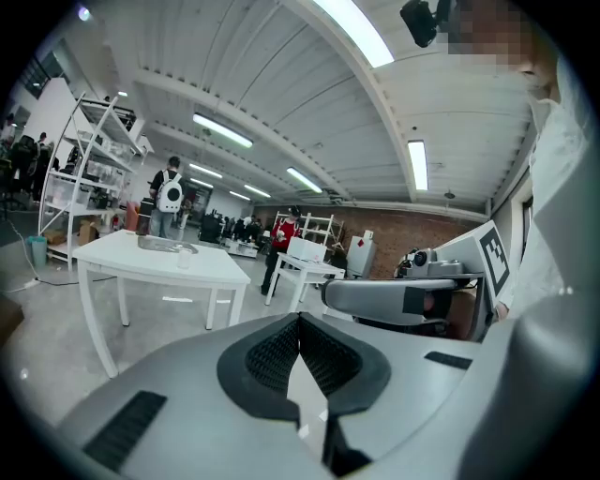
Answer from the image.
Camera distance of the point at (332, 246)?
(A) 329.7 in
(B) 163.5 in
(B) 163.5 in
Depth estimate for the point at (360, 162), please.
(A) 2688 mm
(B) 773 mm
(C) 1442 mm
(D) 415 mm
(A) 2688 mm
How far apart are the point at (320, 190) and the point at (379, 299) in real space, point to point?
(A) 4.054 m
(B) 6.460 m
(A) 4.054 m
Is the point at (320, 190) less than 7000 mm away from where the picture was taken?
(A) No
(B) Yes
(B) Yes
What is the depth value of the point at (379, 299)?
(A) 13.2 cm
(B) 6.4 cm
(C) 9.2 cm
(C) 9.2 cm
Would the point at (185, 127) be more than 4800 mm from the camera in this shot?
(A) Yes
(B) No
(B) No
